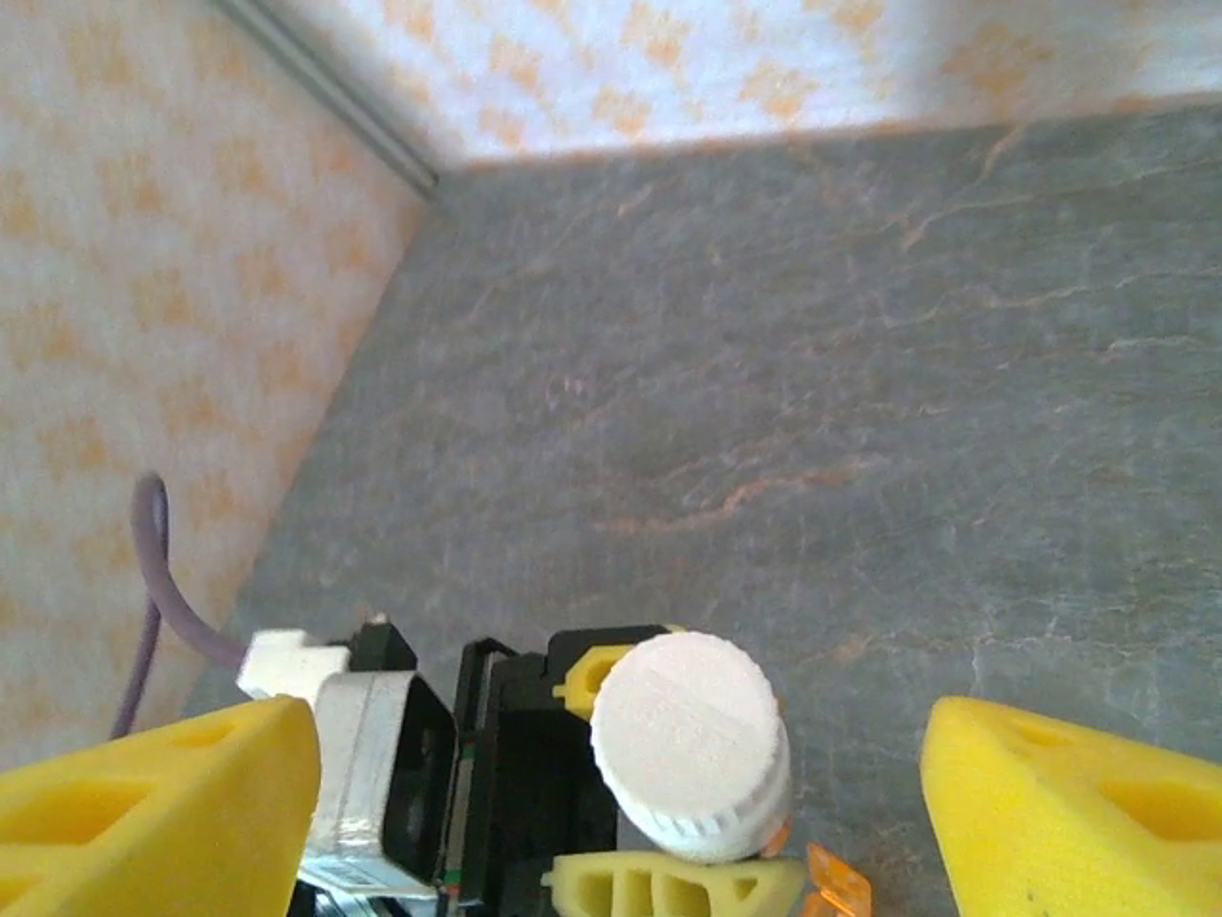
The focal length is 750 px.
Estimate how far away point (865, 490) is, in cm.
41.9
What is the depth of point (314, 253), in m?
0.747
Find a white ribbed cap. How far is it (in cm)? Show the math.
Pixel: (690, 740)
Opposite edges: (604, 779), (780, 720)
Span in pixels = √((780 - 604)² + (779 - 720)²) = 186 px
Real span ≈ 3.9 cm
Depth = focal length · real span / span in pixels = 750 · 3.9 / 186 = 15.7 cm
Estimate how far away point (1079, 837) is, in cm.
6.4
